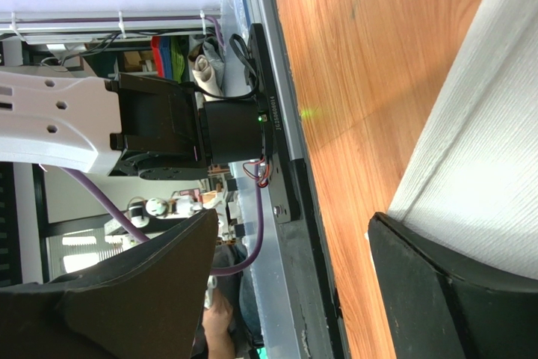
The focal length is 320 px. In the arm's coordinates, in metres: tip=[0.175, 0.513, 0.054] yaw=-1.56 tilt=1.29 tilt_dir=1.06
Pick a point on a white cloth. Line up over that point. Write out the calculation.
White cloth: pixel (506, 194)
Spot straight below the gripper: (374, 202)
Error right in the image ≈ 0.068 m
Error up in the image ≈ 0.034 m
Image right, in the arm's axes = (cos(yaw), sin(yaw)) = (cos(-1.56), sin(-1.56)) = (0.011, -1.000)
Image up, in the arm's axes = (-sin(yaw), cos(yaw)) = (1.000, 0.011)
Move = error right × image right + error up × image up = 0.068 × (0.011, -1.000) + 0.034 × (1.000, 0.011) = (0.035, -0.068) m
New position = tip + move = (0.175, 0.513) + (0.035, -0.068) = (0.210, 0.445) m
Distance to move = √(0.035² + (-0.068)²) = 0.076 m
Lined up before moving (within 0.02 m)? 0.076 ≥ 0.02, so no
